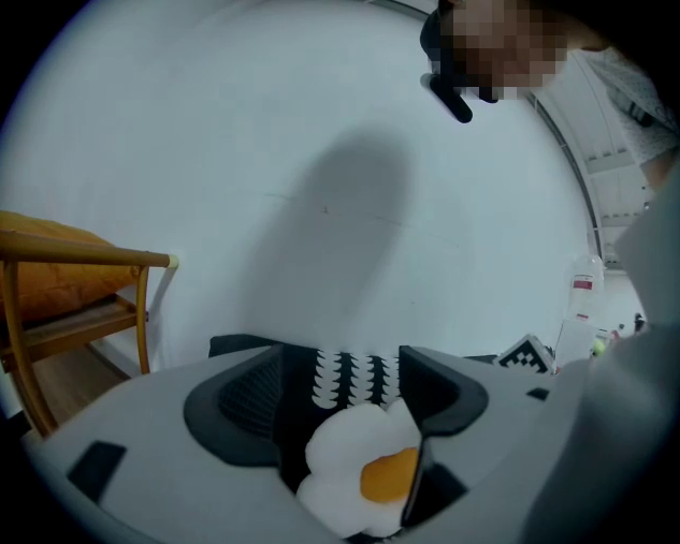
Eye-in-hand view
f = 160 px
If I drew a straight line from the surface at x=317, y=175 to the surface at x=382, y=239, how long would it be? Tell me briefly.
Answer: approx 19.0 cm
What's the camera's distance to the surface at x=488, y=291? Tell me briefly.
Answer: Maybe 38.0 cm.
Estimate the camera's range to the surface at x=257, y=160. Tell me briefly.
Answer: The surface at x=257, y=160 sits about 27.8 cm away.
I'm wondering how far the surface at x=439, y=295 is from the surface at x=261, y=210. Tell me briefly.
Answer: About 44.0 cm.
Distance from camera to the surface at x=439, y=295 minus distance to the surface at x=317, y=175: what is it? Tell me briefly.
Answer: The surface at x=439, y=295 is farther by 5.5 cm.
I'd like to know the distance between the surface at x=257, y=160 and the surface at x=488, y=291. Tell me briefly.
Answer: It comes to 68.8 cm.
